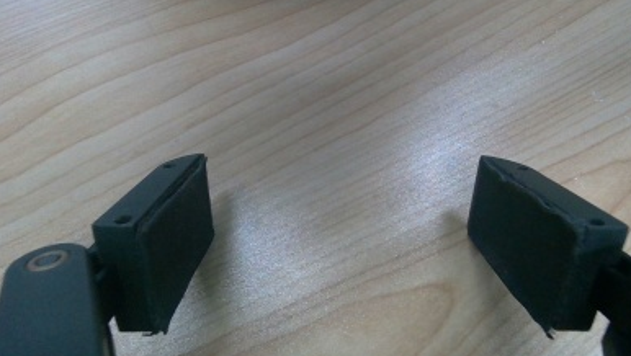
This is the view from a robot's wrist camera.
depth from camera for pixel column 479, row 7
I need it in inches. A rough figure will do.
I'd say 6 inches.
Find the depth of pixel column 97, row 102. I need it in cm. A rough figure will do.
About 12 centimetres from the camera.
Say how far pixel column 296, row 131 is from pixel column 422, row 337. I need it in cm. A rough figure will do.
It's about 7 centimetres.
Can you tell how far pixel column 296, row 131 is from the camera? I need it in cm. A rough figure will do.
The depth is 12 centimetres.
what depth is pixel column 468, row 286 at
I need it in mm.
I'd say 96 millimetres.
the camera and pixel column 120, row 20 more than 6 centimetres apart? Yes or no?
yes
